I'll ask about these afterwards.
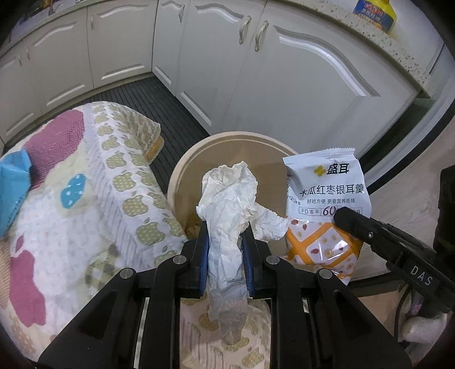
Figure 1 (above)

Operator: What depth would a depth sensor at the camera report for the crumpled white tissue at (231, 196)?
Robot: 11.8 cm from the camera.
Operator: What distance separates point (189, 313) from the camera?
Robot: The camera is 9.7 cm from point (189, 313).
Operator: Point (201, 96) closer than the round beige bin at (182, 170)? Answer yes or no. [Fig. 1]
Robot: No.
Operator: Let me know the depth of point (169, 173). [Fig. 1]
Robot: Close to 74.0 cm.
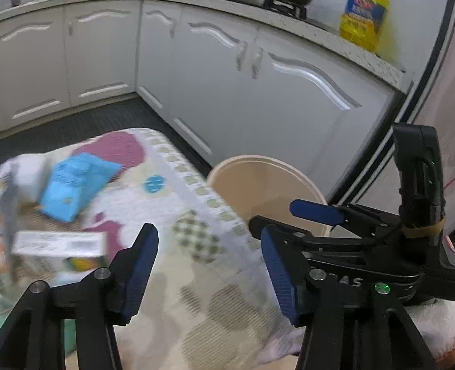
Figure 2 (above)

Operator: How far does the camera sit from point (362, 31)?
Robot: Approximately 62.1 cm.
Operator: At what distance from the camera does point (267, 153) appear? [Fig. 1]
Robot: Estimated at 32.8 cm.
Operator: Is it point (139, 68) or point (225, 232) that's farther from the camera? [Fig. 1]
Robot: I'd go with point (139, 68).
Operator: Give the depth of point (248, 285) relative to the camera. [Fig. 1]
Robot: The camera is 7.6 cm from point (248, 285).
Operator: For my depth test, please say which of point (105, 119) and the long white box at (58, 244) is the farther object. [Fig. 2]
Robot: Point (105, 119).
